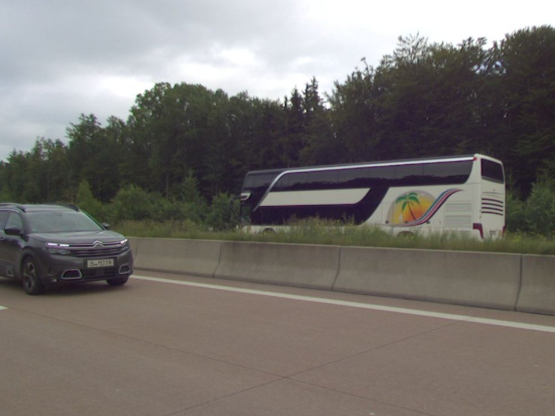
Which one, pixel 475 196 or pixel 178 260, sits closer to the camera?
pixel 178 260

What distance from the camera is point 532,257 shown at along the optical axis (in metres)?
8.09

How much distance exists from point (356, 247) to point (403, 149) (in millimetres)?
66789

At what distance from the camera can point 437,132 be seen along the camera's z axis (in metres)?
70.3

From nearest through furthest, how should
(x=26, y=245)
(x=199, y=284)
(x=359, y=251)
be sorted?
(x=359, y=251)
(x=199, y=284)
(x=26, y=245)

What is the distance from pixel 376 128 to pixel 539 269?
7124 cm

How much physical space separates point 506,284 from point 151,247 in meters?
9.53

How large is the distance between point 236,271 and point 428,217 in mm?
11964

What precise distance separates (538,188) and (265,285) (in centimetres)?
1263

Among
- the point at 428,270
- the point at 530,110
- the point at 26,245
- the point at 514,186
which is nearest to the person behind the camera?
the point at 428,270

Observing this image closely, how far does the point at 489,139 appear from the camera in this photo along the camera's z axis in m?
68.8

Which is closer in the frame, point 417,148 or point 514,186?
point 514,186

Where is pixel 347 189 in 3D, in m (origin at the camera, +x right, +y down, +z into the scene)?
(3.17, -0.81, 25.48)

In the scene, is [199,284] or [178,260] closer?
[199,284]

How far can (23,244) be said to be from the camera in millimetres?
14075

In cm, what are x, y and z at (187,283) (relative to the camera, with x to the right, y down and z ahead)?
(-181, 153, 1212)

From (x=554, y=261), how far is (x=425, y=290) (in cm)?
210

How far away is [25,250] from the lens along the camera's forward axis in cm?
1425

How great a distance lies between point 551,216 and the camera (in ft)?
67.5

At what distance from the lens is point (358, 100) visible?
7858 centimetres

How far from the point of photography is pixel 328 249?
431 inches

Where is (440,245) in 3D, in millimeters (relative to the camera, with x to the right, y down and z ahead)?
(2752, 614, 9467)

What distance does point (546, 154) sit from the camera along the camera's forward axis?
62.6 metres
